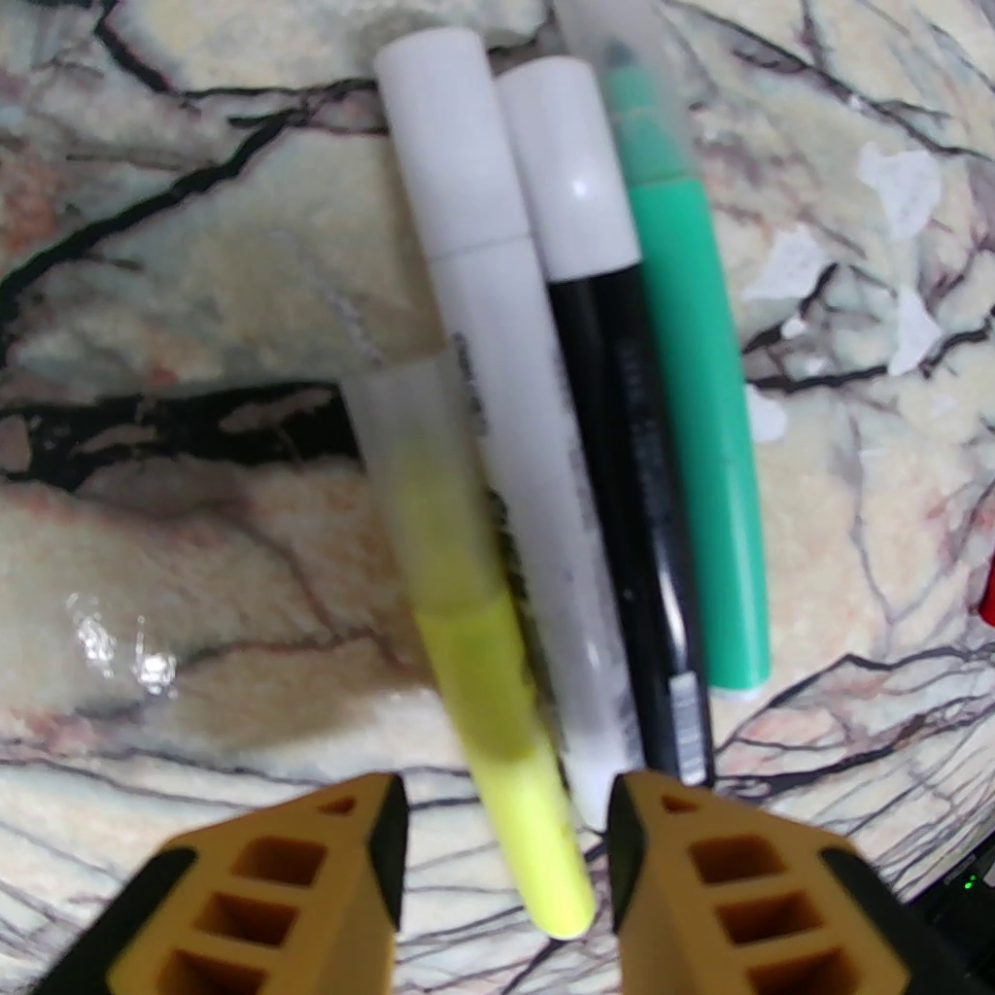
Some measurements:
Printed on a clear overhead transparency and flipped over, which side of the yellow pen located at <408, 409> would the green pen located at <616, 36> show up on, right or left?
=> left
In a y-up frame laid over the photo, is the y component of the offset vector from the green pen located at <616, 36> toward the yellow pen located at <408, 409> negative or positive?
=> negative
Which direction, right or left as seen in the image, should the yellow pen located at <408, 409> be nudged to get it farther from the green pen located at <616, 36>?
=> left
